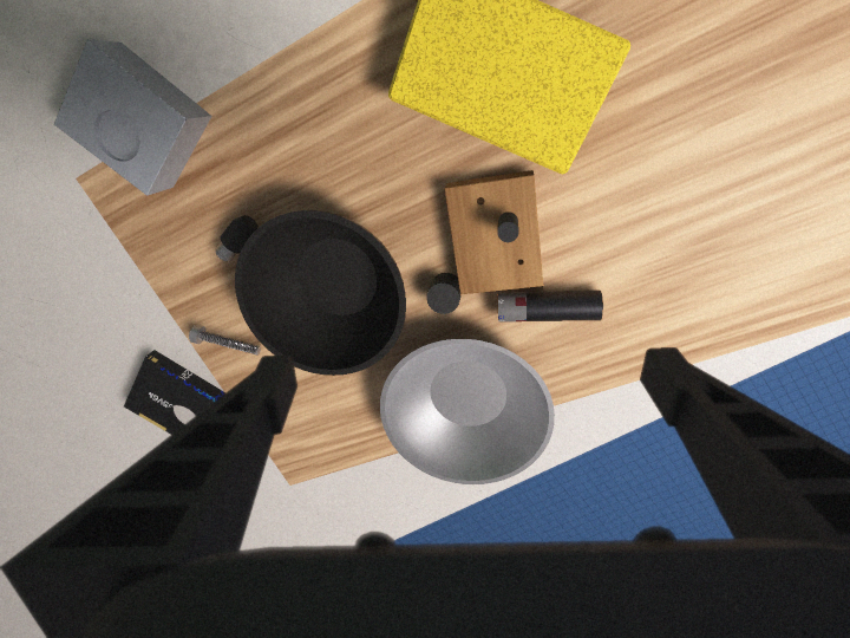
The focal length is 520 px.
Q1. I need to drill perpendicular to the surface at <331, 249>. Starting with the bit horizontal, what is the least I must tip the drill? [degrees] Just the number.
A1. 90

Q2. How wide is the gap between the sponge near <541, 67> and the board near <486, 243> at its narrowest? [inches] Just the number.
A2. 0.3

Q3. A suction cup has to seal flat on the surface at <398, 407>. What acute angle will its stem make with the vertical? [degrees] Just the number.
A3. 47

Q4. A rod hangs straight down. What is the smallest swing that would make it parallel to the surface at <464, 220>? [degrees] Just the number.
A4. 90

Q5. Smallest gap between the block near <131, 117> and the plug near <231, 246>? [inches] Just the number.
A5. 1.9

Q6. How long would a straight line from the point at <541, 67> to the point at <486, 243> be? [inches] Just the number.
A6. 4.3

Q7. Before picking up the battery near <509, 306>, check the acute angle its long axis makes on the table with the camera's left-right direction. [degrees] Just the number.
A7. 5

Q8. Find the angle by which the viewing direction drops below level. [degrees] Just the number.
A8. 64

